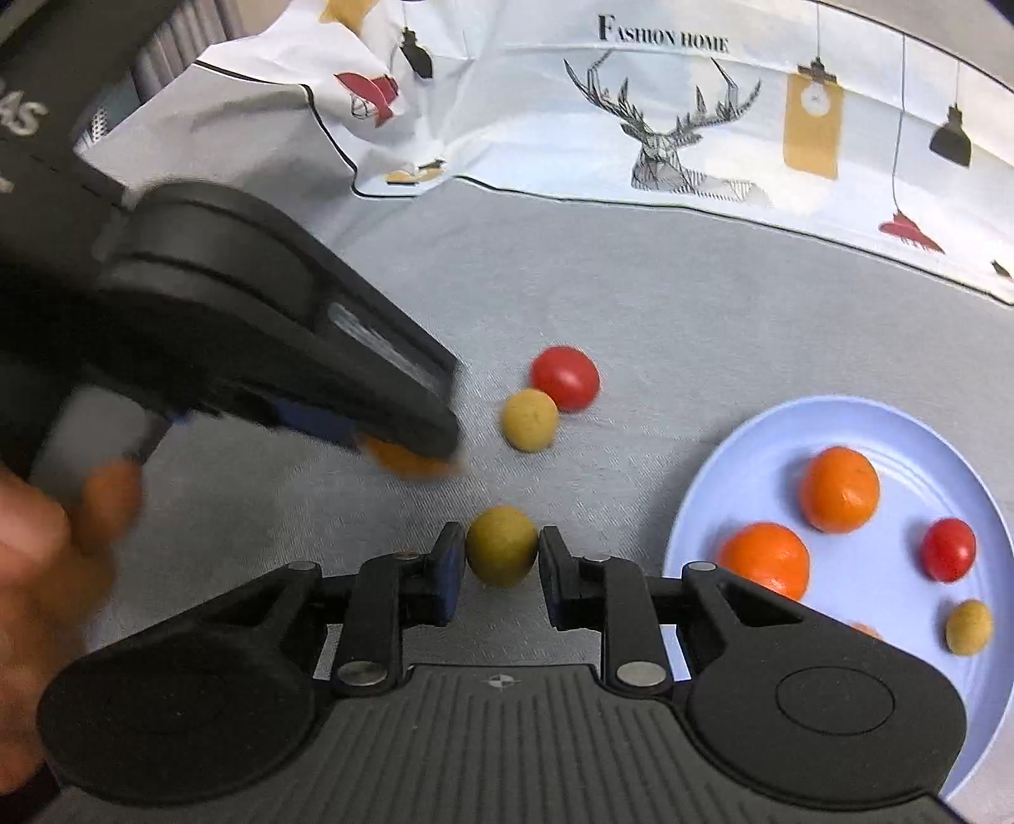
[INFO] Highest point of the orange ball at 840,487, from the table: 3.3 centimeters
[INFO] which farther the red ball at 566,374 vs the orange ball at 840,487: the red ball
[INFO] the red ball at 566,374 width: 3.3 centimeters
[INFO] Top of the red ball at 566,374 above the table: 2.1 centimeters
